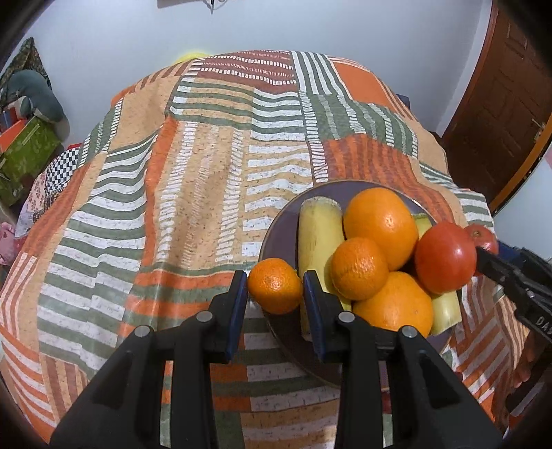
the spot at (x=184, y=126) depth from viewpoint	23 cm
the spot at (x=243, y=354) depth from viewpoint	13 cm
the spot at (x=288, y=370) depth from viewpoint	12 cm
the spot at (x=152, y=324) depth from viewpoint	12 cm
